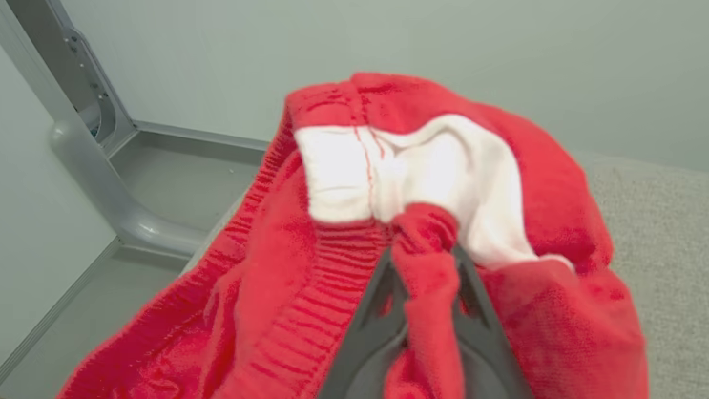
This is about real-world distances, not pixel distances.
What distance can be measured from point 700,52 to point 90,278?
0.747m

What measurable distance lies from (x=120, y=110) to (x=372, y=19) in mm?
480

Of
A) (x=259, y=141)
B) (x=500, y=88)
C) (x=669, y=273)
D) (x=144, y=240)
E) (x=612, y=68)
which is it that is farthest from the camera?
(x=259, y=141)

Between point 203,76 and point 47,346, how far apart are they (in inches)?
15.93

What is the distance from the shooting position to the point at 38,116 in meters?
0.518

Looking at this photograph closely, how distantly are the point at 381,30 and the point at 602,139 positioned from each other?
0.298m

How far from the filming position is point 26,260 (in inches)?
20.65

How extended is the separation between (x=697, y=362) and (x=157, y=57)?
0.743 meters

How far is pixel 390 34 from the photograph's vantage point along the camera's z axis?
21.96 inches

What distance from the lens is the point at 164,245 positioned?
0.620 meters

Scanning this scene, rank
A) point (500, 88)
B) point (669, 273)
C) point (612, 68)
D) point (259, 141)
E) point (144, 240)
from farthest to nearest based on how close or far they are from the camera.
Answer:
point (259, 141) → point (144, 240) → point (500, 88) → point (612, 68) → point (669, 273)

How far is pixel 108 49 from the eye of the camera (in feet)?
2.435

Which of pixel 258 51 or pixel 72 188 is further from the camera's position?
pixel 258 51

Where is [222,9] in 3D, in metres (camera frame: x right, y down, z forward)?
(-0.161, -0.237, 0.619)

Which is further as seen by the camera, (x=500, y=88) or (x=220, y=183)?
(x=220, y=183)

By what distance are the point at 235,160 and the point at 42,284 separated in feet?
1.166

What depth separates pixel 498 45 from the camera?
516mm

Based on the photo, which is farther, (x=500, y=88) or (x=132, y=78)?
(x=132, y=78)

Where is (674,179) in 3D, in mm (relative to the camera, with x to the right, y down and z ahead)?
(191, -13, 256)

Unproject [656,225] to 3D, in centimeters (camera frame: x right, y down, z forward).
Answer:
(15.9, 1.3, 22.6)

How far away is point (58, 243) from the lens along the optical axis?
1.846ft

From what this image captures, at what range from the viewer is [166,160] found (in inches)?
33.75

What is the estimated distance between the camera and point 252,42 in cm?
63.8
